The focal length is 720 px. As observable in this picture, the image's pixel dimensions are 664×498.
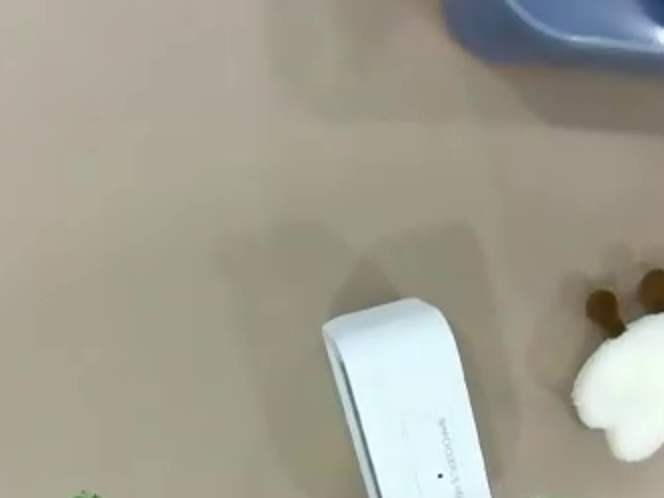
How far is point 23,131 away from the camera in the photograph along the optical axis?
1.094 ft

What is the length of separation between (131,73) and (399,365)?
18.8 cm

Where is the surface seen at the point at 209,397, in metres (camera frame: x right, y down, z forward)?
(-0.061, 0.073, 0.353)

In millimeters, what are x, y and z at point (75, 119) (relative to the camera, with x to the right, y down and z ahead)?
(-124, -65, 336)

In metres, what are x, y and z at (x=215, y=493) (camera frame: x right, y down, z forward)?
(-0.060, 0.126, 0.357)

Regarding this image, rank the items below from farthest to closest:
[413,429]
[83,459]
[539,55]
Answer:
[83,459] > [539,55] > [413,429]

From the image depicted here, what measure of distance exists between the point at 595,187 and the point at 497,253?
2.59 inches

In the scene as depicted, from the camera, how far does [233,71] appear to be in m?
0.343

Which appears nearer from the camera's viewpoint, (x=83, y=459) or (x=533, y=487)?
(x=83, y=459)

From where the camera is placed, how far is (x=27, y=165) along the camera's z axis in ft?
1.098

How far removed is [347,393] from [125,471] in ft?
0.405

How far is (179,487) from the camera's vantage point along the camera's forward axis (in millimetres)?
355

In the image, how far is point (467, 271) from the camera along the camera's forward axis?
36.3cm

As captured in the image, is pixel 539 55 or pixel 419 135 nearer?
pixel 539 55

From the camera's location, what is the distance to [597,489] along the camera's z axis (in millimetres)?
382

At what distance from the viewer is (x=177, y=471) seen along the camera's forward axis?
35.4 cm

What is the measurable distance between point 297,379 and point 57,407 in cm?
12.4

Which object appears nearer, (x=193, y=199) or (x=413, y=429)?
(x=413, y=429)

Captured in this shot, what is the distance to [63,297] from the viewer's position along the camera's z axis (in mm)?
341

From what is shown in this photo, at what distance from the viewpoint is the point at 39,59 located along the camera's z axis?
33.2cm

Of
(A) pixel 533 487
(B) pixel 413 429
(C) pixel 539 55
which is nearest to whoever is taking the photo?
(B) pixel 413 429

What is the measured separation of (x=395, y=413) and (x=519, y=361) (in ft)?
0.349

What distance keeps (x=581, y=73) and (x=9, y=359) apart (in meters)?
0.331
